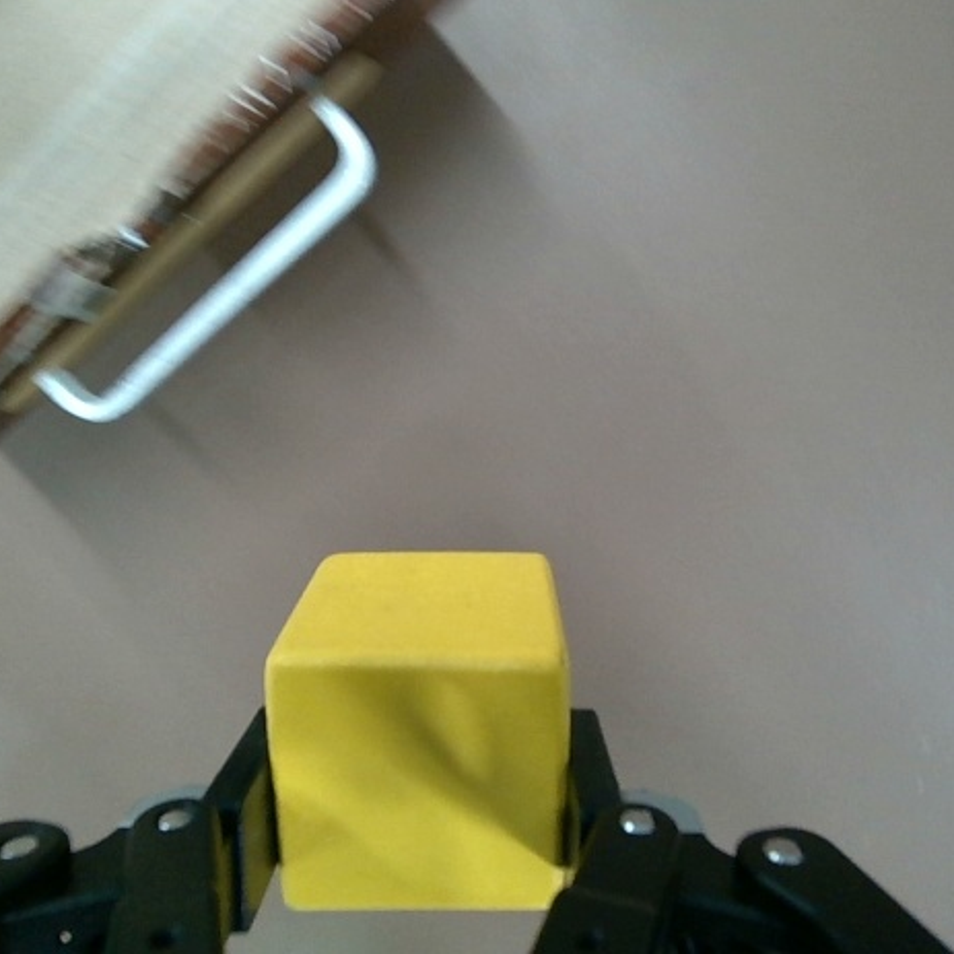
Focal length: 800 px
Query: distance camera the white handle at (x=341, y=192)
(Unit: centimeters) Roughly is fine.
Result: approximately 31 cm
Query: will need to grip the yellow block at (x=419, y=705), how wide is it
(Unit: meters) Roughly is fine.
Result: approximately 0.05 m
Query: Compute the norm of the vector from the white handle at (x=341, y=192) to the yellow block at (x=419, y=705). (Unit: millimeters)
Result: approximately 230 mm
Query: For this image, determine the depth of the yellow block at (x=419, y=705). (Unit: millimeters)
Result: approximately 131 mm
